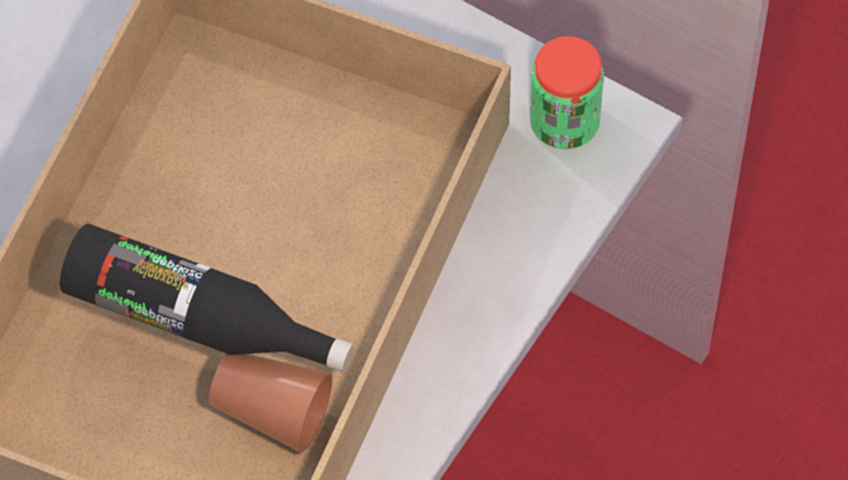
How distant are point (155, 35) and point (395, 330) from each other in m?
0.475

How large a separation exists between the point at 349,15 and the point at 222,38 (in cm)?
19.1

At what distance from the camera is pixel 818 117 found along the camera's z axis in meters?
4.195

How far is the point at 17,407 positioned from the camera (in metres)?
3.036

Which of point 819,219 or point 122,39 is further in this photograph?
point 819,219

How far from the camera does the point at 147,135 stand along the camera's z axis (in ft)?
10.457

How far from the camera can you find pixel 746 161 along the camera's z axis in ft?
13.656

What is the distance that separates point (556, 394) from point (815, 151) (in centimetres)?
53.0

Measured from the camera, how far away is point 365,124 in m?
3.191

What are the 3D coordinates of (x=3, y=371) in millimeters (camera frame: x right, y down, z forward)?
(-435, 136, 3056)

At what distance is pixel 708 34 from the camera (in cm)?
333.1

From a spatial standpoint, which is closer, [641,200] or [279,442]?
[279,442]

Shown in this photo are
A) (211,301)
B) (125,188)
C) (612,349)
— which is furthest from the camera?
(612,349)

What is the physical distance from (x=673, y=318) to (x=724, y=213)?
1.122 ft

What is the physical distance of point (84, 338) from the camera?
3.073m

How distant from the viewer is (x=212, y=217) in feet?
10.299

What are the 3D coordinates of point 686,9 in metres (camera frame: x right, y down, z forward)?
(0.294, -0.259, 3.316)
